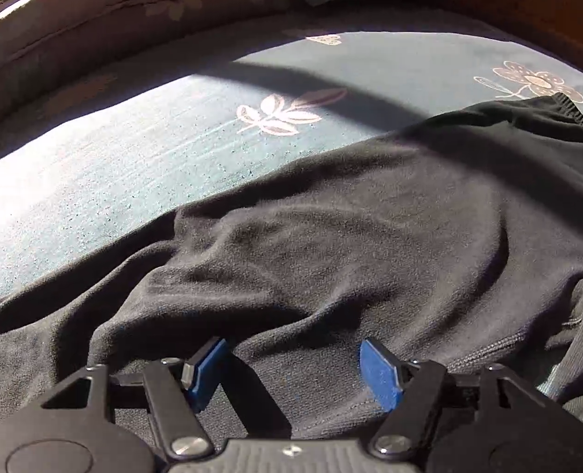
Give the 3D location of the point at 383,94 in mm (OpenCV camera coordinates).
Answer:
(99, -157, 348)

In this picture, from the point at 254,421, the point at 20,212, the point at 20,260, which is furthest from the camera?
the point at 20,212

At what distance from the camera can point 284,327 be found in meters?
0.165

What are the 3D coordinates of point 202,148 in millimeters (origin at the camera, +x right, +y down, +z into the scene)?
(-77, -77, 288)

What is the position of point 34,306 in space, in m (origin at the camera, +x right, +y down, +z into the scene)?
(-0.168, 0.042, 0.177)

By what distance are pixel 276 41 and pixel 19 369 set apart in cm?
57.5

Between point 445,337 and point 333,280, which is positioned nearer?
point 445,337

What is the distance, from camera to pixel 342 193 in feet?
0.770

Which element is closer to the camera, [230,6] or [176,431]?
[176,431]

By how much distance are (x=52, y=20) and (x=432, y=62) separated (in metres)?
0.688

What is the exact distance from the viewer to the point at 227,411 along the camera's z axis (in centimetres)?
13.7

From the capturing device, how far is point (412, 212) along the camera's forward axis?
21.8 centimetres

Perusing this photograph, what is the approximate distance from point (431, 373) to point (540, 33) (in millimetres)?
902

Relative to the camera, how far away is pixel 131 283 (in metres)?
0.187

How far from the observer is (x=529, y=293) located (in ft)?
0.532

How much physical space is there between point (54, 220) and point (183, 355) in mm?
181

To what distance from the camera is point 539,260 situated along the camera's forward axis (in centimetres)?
17.9

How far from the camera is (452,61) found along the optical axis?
447mm

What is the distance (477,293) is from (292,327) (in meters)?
0.103

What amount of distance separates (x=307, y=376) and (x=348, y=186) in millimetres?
138

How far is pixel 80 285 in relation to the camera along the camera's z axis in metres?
0.187

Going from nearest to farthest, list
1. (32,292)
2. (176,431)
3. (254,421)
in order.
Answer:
1. (176,431)
2. (254,421)
3. (32,292)

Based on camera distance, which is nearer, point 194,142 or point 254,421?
point 254,421
